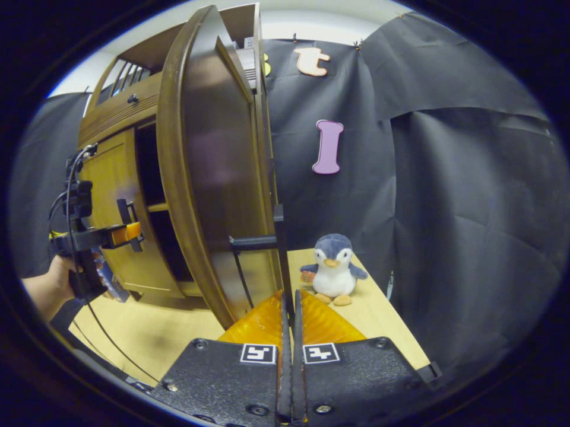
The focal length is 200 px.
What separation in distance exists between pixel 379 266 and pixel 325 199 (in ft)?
2.011

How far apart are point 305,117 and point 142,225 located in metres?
0.888

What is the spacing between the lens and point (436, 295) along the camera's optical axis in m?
0.501

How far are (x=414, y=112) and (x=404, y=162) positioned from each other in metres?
0.291

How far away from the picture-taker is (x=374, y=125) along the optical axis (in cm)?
83.8

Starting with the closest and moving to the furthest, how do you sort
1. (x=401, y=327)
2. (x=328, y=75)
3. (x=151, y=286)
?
(x=401, y=327), (x=151, y=286), (x=328, y=75)

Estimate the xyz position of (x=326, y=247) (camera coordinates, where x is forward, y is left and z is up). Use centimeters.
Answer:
(46.6, -10.6, -9.6)

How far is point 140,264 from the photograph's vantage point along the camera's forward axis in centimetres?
40.0

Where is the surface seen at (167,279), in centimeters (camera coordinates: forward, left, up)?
(41.9, 32.0, -19.9)

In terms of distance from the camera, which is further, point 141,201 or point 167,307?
point 167,307

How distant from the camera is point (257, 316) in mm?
96

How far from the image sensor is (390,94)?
598 millimetres

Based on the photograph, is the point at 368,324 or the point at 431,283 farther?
the point at 431,283

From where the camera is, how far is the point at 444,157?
43.1 centimetres

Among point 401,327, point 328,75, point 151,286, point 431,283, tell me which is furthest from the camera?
point 328,75

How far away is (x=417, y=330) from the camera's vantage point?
56.3 centimetres

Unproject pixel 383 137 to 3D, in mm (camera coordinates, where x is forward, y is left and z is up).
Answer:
(849, -521, 464)

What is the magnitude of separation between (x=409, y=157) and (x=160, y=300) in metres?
1.202

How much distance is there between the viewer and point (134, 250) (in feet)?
1.103

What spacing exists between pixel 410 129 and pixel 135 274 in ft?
3.740

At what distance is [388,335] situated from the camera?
0.314m

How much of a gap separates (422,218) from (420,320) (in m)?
0.541

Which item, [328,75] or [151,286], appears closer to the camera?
[151,286]
